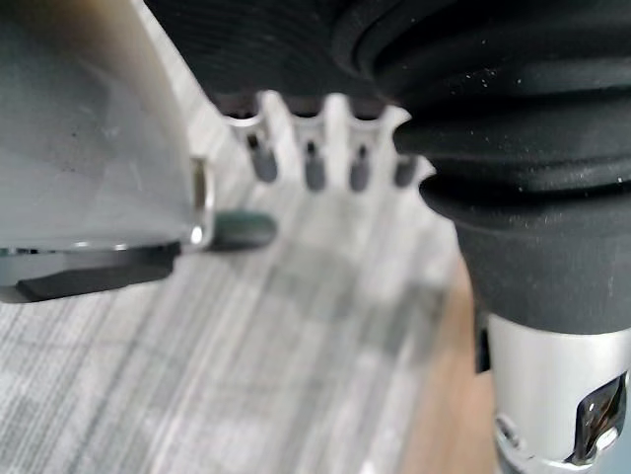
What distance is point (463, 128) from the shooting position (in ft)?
0.190

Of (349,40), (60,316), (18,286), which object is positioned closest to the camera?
(349,40)

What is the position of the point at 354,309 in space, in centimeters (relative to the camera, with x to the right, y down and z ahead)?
(4.8, 10.2, 47.6)

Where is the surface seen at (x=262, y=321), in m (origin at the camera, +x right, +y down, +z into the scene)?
(-0.091, 0.112, 0.444)

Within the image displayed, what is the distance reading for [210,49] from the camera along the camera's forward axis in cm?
7.6

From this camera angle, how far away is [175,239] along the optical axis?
18.9 cm

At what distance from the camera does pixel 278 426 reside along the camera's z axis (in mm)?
427

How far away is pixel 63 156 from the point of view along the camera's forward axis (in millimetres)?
89

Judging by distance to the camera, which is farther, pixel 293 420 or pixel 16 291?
pixel 293 420

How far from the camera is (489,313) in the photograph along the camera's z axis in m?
0.076

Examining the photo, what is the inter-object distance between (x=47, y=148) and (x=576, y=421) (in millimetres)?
158

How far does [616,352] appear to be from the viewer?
0.065m

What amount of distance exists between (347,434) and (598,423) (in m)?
0.443

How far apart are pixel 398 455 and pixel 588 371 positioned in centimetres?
49.4

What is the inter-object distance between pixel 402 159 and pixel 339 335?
36.7 centimetres

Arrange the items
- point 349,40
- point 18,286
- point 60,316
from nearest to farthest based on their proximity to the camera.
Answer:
1. point 349,40
2. point 18,286
3. point 60,316

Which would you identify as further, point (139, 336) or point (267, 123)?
point (139, 336)

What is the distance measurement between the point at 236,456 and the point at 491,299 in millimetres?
464

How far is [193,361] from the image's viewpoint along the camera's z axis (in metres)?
0.416

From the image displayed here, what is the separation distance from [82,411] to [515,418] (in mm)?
491

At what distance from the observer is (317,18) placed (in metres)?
0.064

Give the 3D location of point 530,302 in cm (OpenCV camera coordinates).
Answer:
(4.5, 1.2, 6.5)

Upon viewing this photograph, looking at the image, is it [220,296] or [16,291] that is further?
[220,296]
